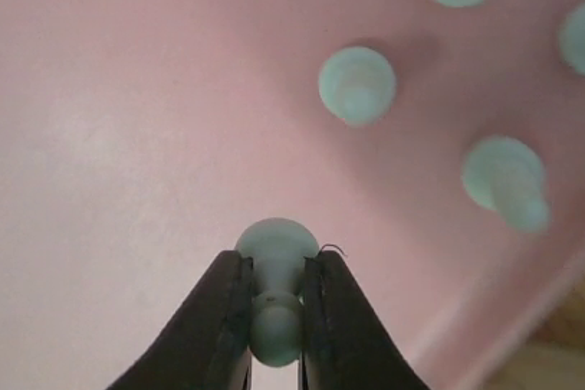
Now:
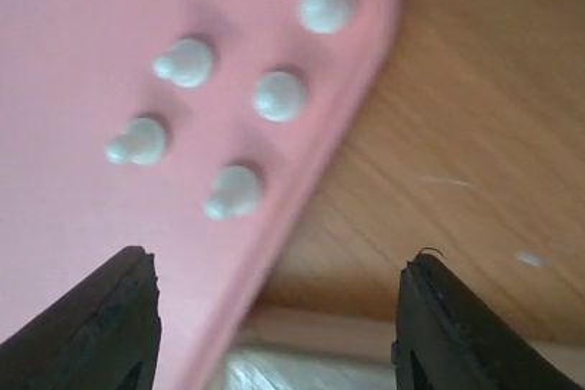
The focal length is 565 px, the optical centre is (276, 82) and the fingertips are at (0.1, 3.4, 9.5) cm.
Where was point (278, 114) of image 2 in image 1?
out of view
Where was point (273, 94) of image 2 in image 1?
out of view
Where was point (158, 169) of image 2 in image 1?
[377, 129]
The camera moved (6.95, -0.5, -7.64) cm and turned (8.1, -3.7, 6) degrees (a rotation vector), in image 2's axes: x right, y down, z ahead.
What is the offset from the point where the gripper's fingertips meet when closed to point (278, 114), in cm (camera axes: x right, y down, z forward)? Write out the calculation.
Match in image 1: out of view, so can't triangulate
Depth by eye: about 17.6 cm
Right of the camera = (x - centre x) * depth / focal length = (278 - 276) * 17.6 / 565 = 0.1 cm
Down from the camera = (y - centre y) * depth / focal length = (114 - 82) * 17.6 / 565 = 1.0 cm
From the fingertips = (right, down, depth) - fingertips = (0.1, 1.0, 17.6) - (0.1, 3.4, 9.5) = (0.0, -2.4, 8.1) cm
Between the fingers? no
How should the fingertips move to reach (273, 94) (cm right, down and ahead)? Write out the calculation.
Match in image 1: out of view, so can't triangulate
Depth by eye: about 17.5 cm
Right of the camera = (x - centre x) * depth / focal length = (273 - 276) * 17.5 / 565 = -0.1 cm
Down from the camera = (y - centre y) * depth / focal length = (94 - 82) * 17.5 / 565 = 0.4 cm
From the fingertips = (right, down, depth) - fingertips = (-0.1, 0.4, 17.5) - (0.1, 3.4, 9.5) = (-0.2, -3.0, 8.0) cm
Between the fingers? no
